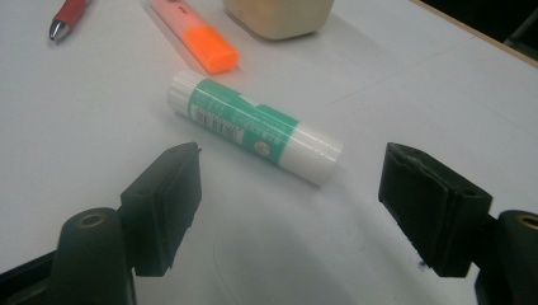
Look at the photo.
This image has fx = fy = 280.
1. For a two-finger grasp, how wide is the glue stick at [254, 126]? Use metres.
Around 0.024 metres
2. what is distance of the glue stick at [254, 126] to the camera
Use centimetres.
Around 13.8 centimetres
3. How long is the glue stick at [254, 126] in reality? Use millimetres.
Around 96 millimetres
